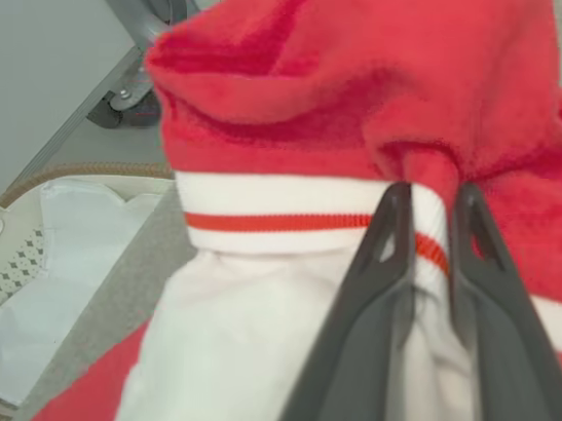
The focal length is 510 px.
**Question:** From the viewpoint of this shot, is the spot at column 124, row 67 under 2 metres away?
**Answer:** Yes.

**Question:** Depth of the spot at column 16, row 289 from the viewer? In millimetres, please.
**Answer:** 613 millimetres.

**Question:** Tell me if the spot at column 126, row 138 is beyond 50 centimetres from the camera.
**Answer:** Yes.

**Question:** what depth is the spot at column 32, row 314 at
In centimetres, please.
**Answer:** 59 centimetres.

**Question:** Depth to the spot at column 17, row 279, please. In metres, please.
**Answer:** 0.62 metres.

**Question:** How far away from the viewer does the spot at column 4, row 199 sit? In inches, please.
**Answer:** 24 inches.

